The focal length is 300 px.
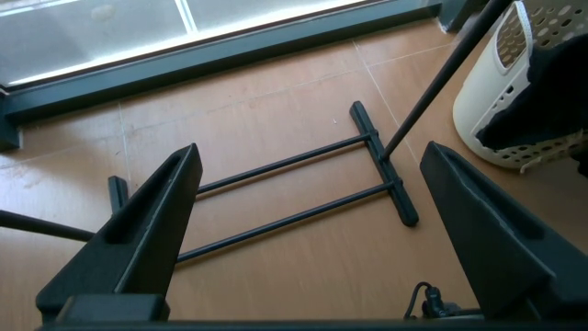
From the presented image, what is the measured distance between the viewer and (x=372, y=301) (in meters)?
0.444

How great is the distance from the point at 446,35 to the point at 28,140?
32.34 inches

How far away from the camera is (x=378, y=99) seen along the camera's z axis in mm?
566

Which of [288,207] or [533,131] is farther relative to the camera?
[288,207]

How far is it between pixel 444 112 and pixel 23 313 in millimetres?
756

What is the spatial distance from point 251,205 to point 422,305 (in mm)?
301

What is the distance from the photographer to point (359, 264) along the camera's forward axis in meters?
0.464

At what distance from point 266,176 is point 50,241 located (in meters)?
0.356

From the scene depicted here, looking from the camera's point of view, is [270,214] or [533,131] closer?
[533,131]

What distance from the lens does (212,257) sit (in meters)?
0.463

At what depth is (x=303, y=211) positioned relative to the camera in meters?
0.492

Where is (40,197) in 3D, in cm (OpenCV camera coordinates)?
(-41.3, 4.9, 48.5)

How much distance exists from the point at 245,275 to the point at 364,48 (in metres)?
0.485

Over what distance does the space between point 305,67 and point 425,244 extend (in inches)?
15.23

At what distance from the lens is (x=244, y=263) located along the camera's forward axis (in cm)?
46.1

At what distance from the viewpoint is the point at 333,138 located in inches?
21.16

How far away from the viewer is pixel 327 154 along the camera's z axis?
0.527m

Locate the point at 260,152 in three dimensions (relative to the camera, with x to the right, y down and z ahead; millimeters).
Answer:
(-56, -26, 524)

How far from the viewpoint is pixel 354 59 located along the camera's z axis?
598 millimetres

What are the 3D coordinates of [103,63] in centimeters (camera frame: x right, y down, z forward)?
(-34.7, -18.9, 54.4)

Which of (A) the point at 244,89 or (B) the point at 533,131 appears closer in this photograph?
(B) the point at 533,131
